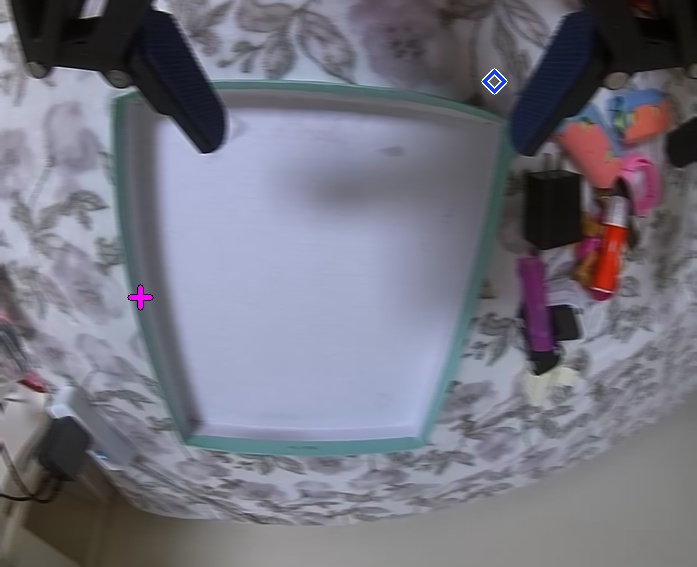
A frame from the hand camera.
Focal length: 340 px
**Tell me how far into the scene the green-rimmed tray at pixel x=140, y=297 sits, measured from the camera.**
0.204 m

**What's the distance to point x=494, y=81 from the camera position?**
0.177 m

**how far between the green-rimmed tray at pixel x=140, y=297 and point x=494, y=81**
0.276 m

